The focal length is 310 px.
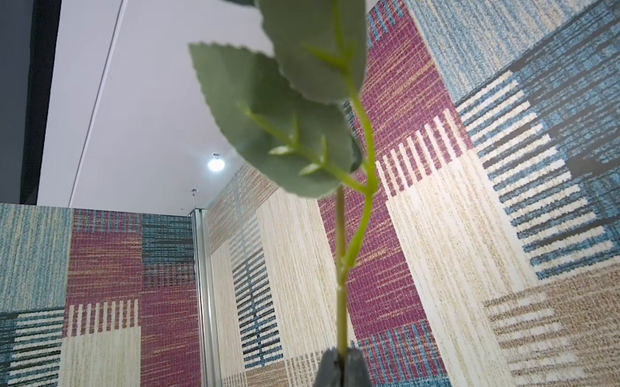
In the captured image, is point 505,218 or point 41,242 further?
point 41,242

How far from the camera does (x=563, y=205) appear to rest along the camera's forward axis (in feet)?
0.92

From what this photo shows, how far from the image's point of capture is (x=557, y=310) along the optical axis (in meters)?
0.28

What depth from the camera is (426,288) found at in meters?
0.39

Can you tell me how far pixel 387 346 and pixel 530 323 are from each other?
19.2 cm

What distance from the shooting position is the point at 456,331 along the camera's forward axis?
13.97 inches

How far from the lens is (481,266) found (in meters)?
0.34

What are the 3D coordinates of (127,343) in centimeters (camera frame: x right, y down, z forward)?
(-40.9, 32.0, 74.9)

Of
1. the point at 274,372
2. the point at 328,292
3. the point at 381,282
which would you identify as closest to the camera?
the point at 381,282

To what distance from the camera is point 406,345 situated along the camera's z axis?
405 millimetres

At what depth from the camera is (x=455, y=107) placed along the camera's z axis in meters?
0.37

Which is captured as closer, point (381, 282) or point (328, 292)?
point (381, 282)

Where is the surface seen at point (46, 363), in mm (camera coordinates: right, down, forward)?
(-511, 314, 662)

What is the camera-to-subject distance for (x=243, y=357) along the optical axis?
72.1cm

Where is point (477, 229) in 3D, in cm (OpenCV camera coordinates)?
(19.7, 3.9, 34.2)

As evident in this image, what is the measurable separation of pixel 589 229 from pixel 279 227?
495 mm

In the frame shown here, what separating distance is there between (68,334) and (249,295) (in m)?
0.37

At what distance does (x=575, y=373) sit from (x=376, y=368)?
245 millimetres

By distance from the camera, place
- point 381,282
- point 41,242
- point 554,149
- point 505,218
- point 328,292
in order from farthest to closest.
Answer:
1. point 41,242
2. point 328,292
3. point 381,282
4. point 505,218
5. point 554,149

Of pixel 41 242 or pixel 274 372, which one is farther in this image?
pixel 41 242

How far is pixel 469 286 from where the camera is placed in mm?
347

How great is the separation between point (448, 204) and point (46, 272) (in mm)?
823

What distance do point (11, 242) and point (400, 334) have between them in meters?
0.80
